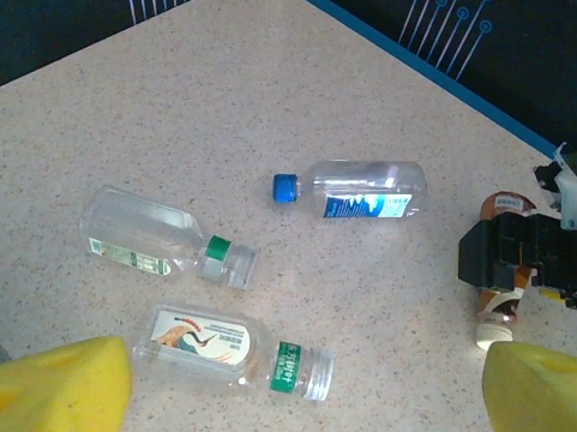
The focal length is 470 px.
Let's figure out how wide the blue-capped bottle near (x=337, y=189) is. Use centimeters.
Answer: 6.0 centimeters
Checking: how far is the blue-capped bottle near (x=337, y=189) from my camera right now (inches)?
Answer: 19.2 inches
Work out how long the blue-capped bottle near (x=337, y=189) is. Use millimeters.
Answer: 162 millimeters
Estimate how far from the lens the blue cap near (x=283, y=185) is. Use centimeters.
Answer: 49.3 centimeters
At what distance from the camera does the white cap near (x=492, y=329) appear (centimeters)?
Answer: 44.6 centimeters
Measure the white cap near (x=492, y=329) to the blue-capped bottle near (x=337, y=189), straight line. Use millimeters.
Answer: 203 millimeters
